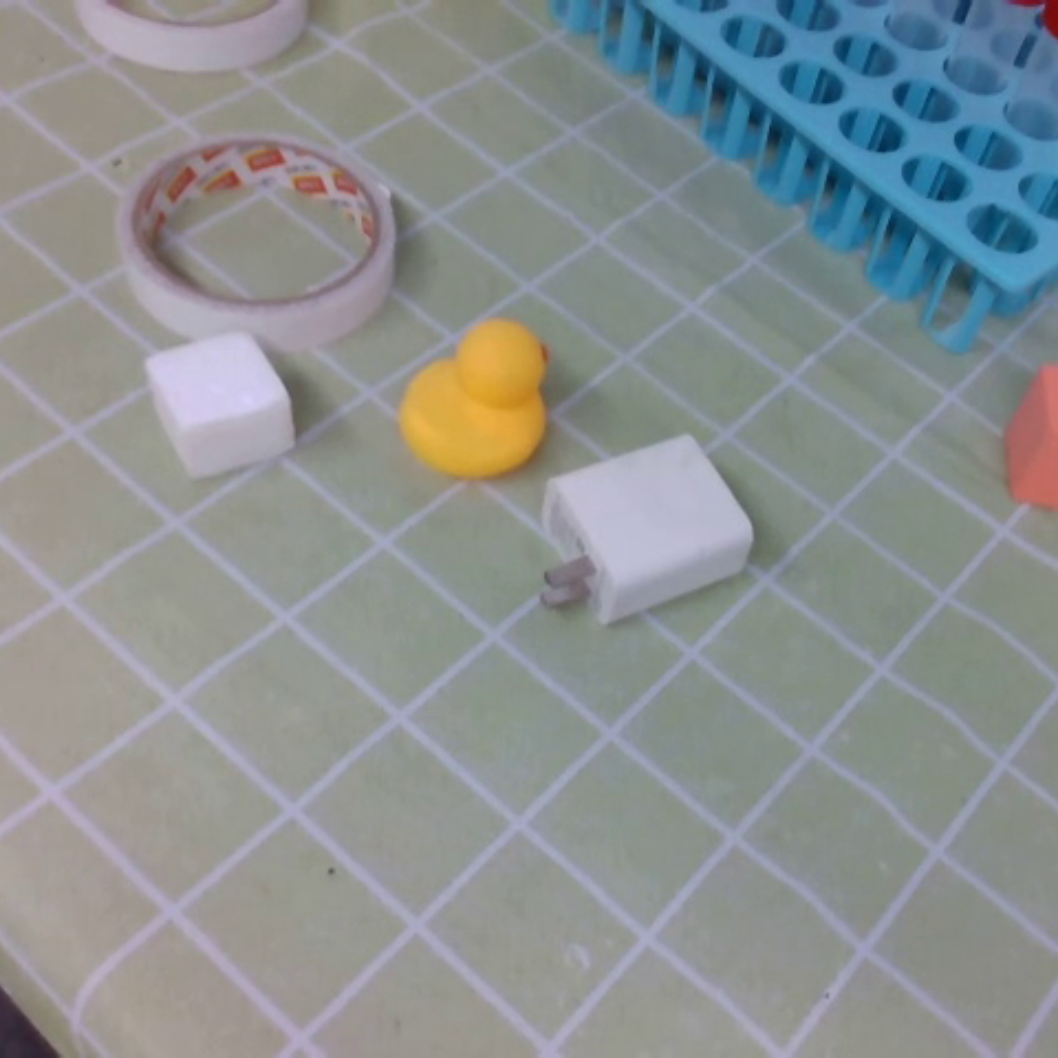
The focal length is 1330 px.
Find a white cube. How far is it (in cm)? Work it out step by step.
Position in the image: (219, 400)
Edge pixels: (205, 341), (239, 466)
Size in the image = √((239 − 205)² + (466 − 341)²) = 130 px
Real size ≈ 4.1 cm
Distance = focal length × real size / size in the image = 1330 × 4.1 / 130 = 41.9 cm
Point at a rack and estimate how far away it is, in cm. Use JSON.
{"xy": [856, 131], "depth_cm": 53.1}
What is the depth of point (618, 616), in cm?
42.3
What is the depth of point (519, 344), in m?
0.434
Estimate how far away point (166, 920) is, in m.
0.352
